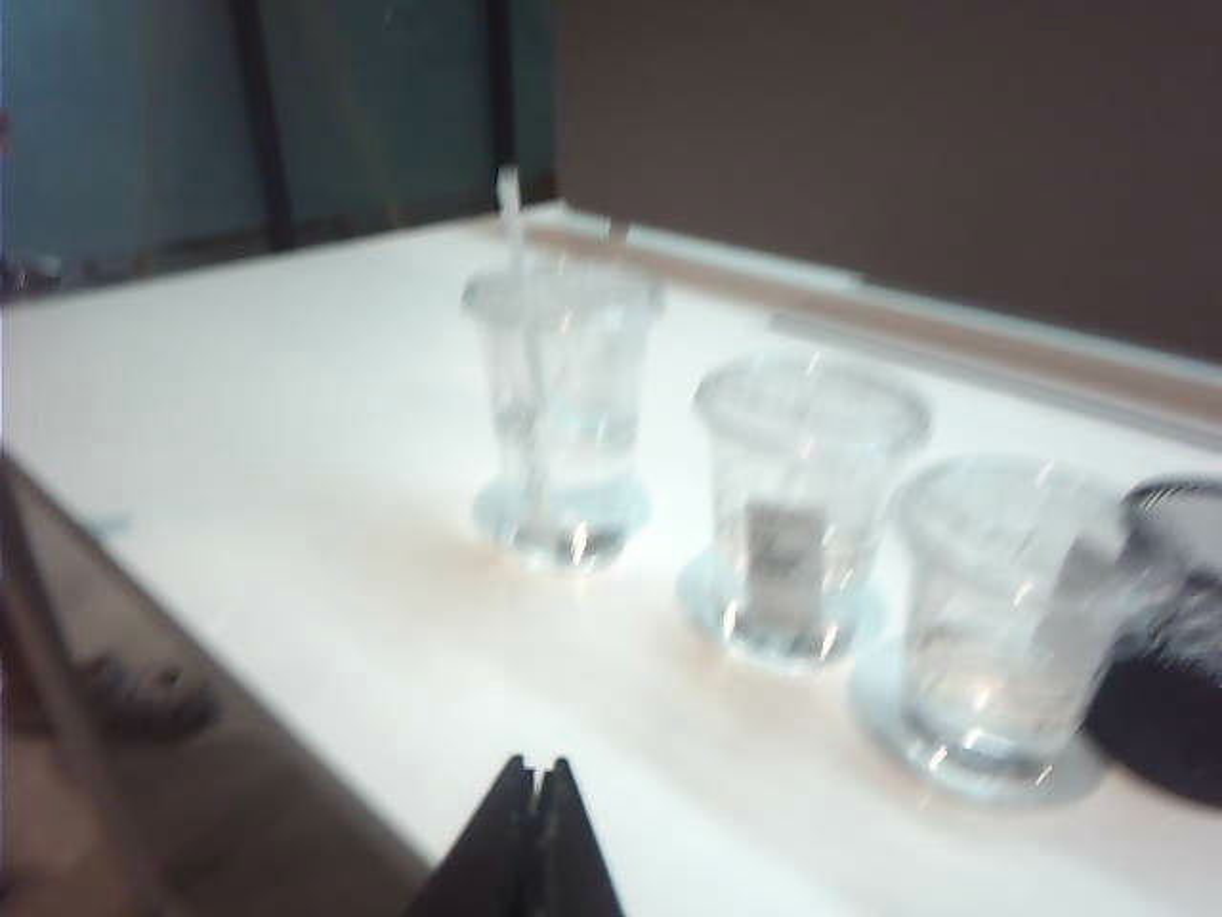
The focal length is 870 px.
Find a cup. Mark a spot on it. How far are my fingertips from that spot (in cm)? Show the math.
Where the fingertips would meet: at (540, 794), depth ≈ 9.6 cm
Cup: at (566, 325), depth ≈ 37.7 cm
Forward = object depth − fingertip depth = 37.7 − 9.6 = 28.1 cm
Right of the fingertips ≈ -1.5 cm
Down from the fingertips ≈ -9.4 cm
Distance = √(forward² + right² + down²) = √(28.1² + (-1.5)² + (-9.4)²) = 29.7 cm
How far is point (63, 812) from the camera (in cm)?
123.6
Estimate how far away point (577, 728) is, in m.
0.35
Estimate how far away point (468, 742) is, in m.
0.35
